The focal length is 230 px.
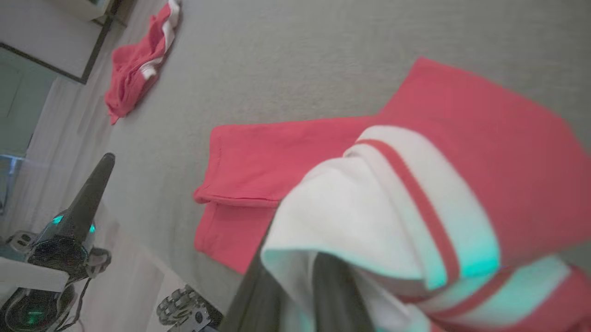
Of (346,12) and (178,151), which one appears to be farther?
(178,151)

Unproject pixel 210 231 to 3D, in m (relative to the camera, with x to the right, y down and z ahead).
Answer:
(-0.098, 0.054, 0.260)

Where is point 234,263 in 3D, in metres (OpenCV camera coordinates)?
(-0.064, 0.083, 0.238)

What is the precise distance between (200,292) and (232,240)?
0.11 m

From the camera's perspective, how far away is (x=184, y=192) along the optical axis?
0.31 m

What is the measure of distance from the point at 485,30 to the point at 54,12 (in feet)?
8.12

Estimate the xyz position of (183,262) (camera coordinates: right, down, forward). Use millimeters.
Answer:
(-152, 105, 305)

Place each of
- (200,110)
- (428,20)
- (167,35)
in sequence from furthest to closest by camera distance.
(167,35), (200,110), (428,20)

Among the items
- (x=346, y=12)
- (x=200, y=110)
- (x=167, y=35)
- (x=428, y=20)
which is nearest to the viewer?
(x=428, y=20)

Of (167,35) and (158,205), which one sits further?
(167,35)

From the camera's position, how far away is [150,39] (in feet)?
1.27

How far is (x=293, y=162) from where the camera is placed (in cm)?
21.4

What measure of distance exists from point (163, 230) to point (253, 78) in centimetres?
24.9

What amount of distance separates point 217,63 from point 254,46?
0.218 ft

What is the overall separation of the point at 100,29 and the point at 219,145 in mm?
2332

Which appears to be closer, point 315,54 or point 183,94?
point 315,54

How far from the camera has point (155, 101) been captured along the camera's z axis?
1.261 ft

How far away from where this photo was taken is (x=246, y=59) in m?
0.28

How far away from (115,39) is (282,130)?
2218 mm

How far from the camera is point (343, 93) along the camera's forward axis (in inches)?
8.08

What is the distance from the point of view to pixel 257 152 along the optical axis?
0.778 ft

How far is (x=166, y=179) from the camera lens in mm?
333

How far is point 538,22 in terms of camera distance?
0.14 meters
